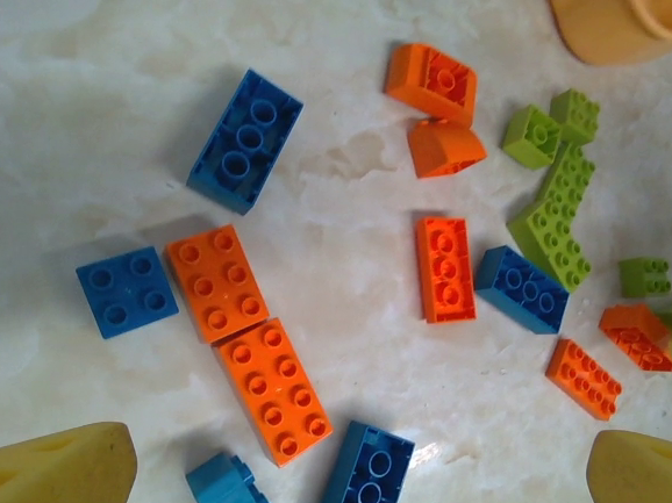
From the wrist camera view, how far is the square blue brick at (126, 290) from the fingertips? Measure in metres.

0.141 m.

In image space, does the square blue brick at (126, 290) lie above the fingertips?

Yes.

